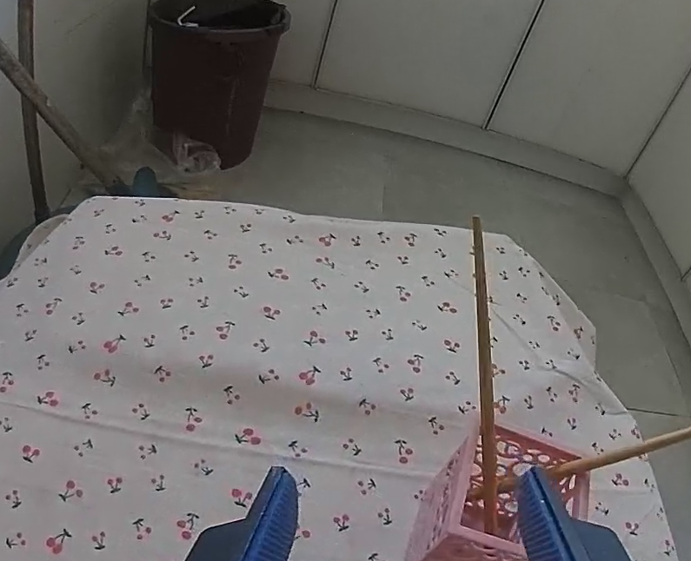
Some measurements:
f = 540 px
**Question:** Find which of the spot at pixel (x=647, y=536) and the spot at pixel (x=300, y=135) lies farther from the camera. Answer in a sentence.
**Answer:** Of the spot at pixel (x=647, y=536) and the spot at pixel (x=300, y=135), the one farther from the camera is the spot at pixel (x=300, y=135).

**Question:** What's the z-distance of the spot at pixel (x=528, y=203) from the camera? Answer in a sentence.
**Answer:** Seen from the camera, the spot at pixel (x=528, y=203) lies at a depth of 118.0 cm.

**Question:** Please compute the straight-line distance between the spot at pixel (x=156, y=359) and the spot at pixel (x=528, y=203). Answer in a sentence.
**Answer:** The segment joining the spot at pixel (x=156, y=359) and the spot at pixel (x=528, y=203) has a length of 100.7 cm.

